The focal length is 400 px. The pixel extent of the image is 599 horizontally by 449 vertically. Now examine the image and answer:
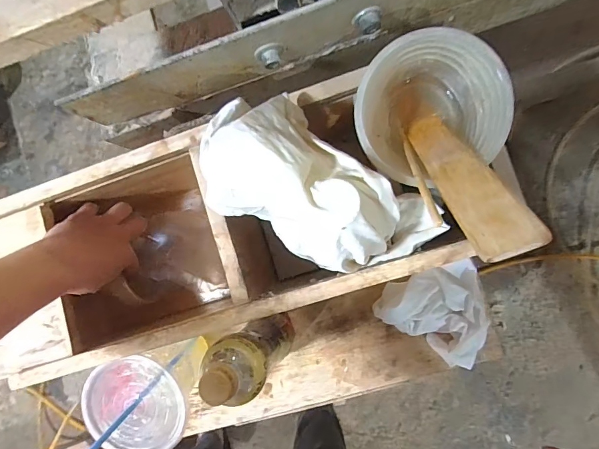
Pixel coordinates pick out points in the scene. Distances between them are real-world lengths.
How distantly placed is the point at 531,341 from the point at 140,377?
3.208ft

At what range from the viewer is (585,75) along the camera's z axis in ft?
2.830

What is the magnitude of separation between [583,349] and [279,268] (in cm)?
93.1

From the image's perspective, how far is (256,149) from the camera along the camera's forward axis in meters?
0.284

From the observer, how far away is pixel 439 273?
493 millimetres

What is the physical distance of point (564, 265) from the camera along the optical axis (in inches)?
39.57

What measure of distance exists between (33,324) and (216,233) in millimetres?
214

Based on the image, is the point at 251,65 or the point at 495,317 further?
the point at 495,317

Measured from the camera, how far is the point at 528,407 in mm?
1036

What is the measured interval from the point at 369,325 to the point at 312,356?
0.292ft

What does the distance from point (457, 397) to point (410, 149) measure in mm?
943

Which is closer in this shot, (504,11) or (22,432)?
(504,11)

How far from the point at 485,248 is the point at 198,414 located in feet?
1.631

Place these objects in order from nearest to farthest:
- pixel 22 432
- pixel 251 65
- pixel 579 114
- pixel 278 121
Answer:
1. pixel 278 121
2. pixel 251 65
3. pixel 579 114
4. pixel 22 432

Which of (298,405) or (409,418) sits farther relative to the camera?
(409,418)

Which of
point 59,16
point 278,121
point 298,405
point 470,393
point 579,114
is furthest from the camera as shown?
point 470,393

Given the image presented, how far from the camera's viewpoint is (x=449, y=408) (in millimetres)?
1058

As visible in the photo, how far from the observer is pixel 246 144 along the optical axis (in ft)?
0.943

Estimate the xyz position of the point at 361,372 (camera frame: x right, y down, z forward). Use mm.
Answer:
(83, 197, 536)

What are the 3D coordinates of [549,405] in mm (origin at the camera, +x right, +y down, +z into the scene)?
(639, 464, 1029)

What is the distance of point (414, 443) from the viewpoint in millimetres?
1073

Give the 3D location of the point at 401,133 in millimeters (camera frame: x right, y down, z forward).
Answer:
(91, -82, 355)

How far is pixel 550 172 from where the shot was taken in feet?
3.265
